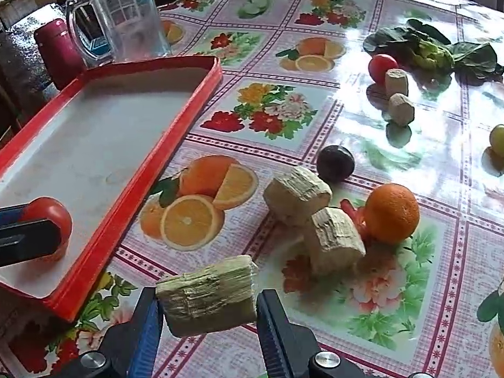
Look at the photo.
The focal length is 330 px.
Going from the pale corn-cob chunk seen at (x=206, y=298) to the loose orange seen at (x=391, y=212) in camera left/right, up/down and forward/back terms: 10 centimetres to the right, 3 centimetres up and 5 centimetres forward.
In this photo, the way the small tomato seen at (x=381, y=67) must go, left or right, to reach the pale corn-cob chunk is left.
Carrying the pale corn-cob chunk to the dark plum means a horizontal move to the right in the frame.
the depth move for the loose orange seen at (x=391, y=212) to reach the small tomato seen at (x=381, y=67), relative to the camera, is farther
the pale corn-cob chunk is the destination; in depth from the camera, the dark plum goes closer
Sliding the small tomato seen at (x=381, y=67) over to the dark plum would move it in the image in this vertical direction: down.
